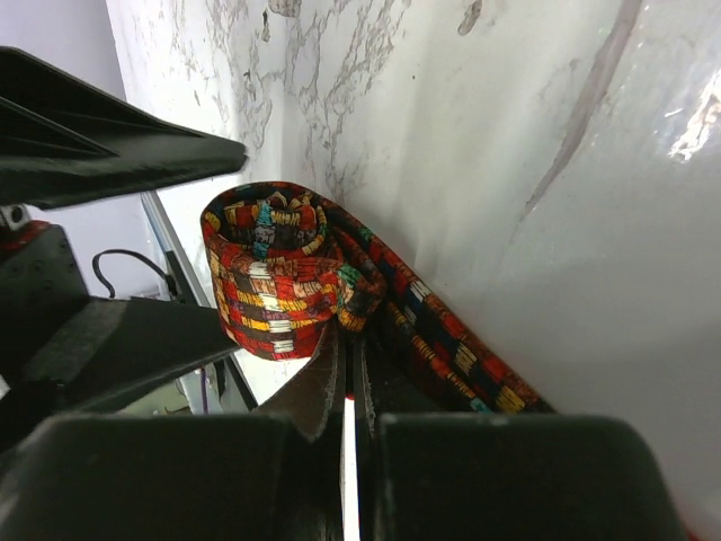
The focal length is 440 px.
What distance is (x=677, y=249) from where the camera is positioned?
6.5cm

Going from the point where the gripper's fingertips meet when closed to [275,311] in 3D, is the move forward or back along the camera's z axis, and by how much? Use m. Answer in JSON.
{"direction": "back", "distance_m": 0.018}

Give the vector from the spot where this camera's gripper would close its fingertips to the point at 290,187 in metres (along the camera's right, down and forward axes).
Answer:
(-0.021, -0.049, 0.001)

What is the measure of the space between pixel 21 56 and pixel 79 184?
0.177 ft

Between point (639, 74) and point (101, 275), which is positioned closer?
point (639, 74)

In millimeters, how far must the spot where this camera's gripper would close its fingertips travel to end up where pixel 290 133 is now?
81

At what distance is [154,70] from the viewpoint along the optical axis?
36.1 cm

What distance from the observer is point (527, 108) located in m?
0.080

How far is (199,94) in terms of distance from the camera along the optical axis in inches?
10.42

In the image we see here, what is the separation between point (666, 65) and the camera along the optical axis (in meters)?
0.060

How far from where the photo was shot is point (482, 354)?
10.4cm

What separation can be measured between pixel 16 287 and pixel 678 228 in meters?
0.196

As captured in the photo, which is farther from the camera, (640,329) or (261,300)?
(261,300)

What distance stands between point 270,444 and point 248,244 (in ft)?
0.386

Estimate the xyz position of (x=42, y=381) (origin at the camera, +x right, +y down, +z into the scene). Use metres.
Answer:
(-0.114, 0.040, 0.157)

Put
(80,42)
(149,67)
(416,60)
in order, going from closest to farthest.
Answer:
1. (416,60)
2. (149,67)
3. (80,42)

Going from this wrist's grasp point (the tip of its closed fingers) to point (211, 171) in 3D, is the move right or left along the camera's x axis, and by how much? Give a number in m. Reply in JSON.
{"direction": "left", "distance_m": 0.043}

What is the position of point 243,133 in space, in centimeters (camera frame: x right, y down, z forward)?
(-5.6, -6.7, 21.5)

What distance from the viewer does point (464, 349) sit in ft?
0.351

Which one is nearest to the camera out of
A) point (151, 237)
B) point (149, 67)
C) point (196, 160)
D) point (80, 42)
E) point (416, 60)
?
point (416, 60)

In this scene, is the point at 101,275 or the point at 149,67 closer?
the point at 149,67

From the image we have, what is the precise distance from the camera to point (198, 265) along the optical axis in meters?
0.424

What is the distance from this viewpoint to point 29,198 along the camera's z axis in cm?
11.0

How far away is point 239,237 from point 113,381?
72mm

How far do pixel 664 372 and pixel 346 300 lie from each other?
0.074 m

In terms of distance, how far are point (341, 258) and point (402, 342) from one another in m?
0.032

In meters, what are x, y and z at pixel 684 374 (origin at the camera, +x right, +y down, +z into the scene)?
(0.052, 0.016, 0.069)
